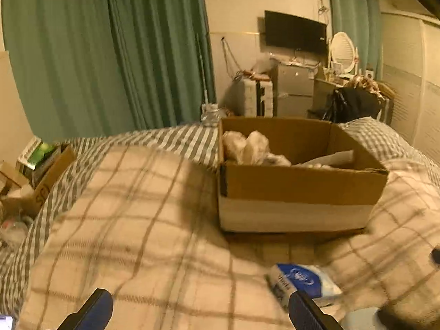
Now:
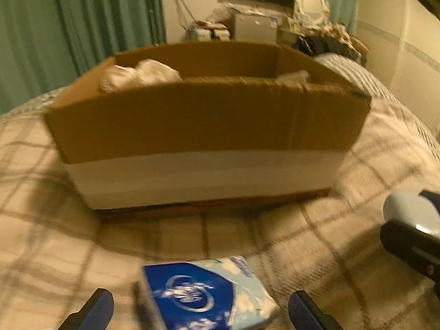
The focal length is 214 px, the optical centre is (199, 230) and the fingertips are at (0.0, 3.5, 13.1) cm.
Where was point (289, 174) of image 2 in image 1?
[341, 218]
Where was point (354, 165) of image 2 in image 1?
[379, 212]
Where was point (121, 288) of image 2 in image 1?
[258, 275]
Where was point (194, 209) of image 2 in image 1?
[284, 238]
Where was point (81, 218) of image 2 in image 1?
[217, 235]
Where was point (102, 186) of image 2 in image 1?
[241, 216]
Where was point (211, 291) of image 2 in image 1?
[311, 277]
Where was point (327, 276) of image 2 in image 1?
[364, 275]
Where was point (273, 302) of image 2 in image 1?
[338, 287]
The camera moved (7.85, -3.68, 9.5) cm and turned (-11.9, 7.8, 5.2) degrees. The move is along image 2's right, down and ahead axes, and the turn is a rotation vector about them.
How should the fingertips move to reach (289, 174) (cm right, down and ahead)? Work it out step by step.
In image 1: (341, 218)
Lens distortion: too large to triangulate
Depth by eye ≈ 14.0 cm
Right of the camera ≈ 6.4 cm
Down from the camera ≈ -4.0 cm
Offset = (right, down, depth) − fingertips = (6.4, -4.0, 14.0) − (0.0, 3.5, 13.1) = (6.4, -7.5, 0.9) cm
Between the fingers? no
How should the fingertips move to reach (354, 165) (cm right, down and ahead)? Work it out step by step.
In image 1: (379, 212)
Lens distortion: too large to triangulate
Depth by eye ≈ 16.5 cm
Right of the camera ≈ 15.5 cm
Down from the camera ≈ -6.5 cm
Offset = (right, down, depth) − fingertips = (15.5, -6.5, 16.5) − (0.0, 3.5, 13.1) = (15.5, -10.0, 3.4) cm
Between the fingers? no
